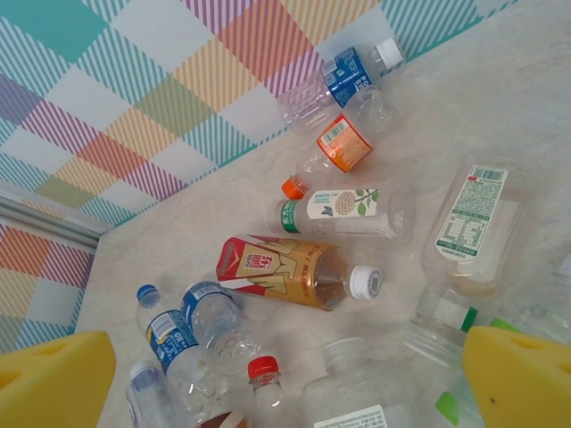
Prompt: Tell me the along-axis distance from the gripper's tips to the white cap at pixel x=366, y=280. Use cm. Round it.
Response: The white cap at pixel x=366, y=280 is 18 cm ahead.

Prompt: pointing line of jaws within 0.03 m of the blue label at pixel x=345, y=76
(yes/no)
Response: no

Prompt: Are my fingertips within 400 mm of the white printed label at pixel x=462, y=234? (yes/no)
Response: yes

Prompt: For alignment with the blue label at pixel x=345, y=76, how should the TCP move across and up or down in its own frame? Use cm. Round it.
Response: It's 7 cm to the right and 4 cm up.

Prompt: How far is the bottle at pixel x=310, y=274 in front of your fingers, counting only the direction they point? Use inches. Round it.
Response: 8 in in the pointing direction.

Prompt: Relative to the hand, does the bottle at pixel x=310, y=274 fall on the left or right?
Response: Hmm, right.

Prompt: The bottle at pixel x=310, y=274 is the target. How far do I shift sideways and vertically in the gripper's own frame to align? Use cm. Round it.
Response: The sideways and vertical offset from the gripper's axis to the bottle at pixel x=310, y=274 is 2 cm to the right and 12 cm down.

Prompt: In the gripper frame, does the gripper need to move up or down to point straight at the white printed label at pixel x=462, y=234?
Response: Go down.

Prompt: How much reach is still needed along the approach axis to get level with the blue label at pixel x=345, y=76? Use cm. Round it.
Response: Approx. 38 cm.

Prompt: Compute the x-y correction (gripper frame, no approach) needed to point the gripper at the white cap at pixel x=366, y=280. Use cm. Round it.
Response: The alignment correction needed for the white cap at pixel x=366, y=280 in the gripper's frame is 7 cm to the right and 11 cm down.

